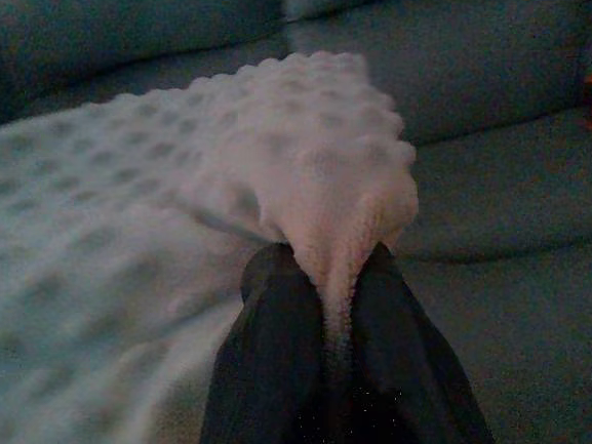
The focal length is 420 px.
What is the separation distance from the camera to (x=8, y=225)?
0.441 ft

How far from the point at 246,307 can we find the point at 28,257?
0.241 ft

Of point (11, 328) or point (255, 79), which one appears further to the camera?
point (255, 79)

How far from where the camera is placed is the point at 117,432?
0.268ft

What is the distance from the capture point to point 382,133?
0.116 meters

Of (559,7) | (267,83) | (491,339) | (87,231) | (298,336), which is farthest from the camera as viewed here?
(559,7)

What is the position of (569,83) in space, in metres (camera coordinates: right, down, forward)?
(0.555, -0.281, 0.853)

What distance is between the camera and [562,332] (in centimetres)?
43.5

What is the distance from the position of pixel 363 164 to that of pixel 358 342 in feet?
0.144

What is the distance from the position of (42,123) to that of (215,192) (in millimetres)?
105

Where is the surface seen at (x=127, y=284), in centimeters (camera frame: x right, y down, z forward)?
(-4.0, 1.5, 9.7)

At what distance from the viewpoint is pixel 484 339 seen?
1.443 ft

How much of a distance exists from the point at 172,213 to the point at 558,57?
971 millimetres

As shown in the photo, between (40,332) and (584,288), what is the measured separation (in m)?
0.542

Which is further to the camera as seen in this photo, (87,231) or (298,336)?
(87,231)

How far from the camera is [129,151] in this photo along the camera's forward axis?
166 millimetres

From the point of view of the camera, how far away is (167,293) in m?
0.098

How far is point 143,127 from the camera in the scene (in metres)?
0.174

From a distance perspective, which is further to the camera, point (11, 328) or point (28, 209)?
point (28, 209)

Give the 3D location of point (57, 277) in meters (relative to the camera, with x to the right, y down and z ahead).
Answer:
(-0.058, 0.013, 0.099)

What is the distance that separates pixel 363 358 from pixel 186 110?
0.146 m

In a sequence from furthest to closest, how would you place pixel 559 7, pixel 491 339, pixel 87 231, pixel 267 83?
1. pixel 559 7
2. pixel 491 339
3. pixel 267 83
4. pixel 87 231

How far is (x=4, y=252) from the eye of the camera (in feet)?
0.369
